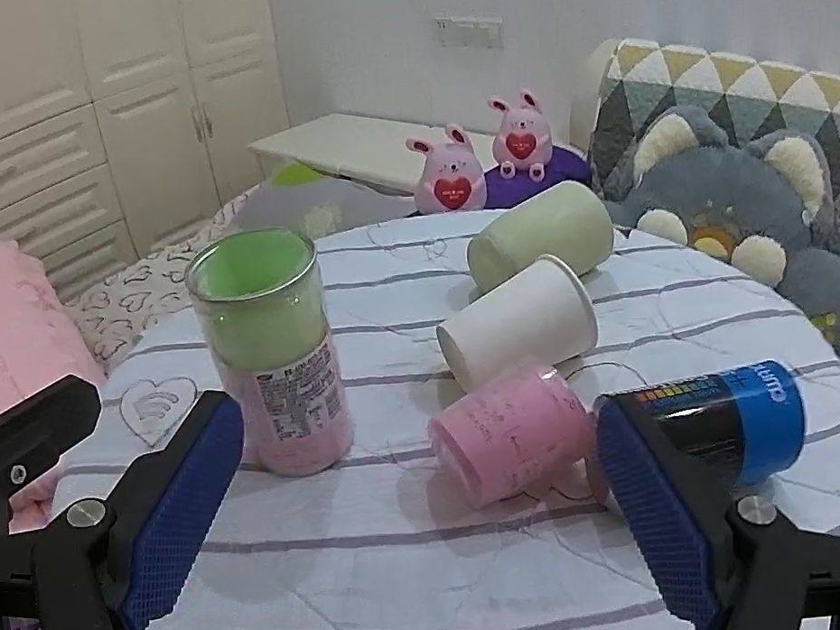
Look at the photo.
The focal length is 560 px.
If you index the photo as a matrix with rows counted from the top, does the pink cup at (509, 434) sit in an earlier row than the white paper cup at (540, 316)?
no
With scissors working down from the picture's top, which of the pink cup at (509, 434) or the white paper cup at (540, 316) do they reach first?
the white paper cup
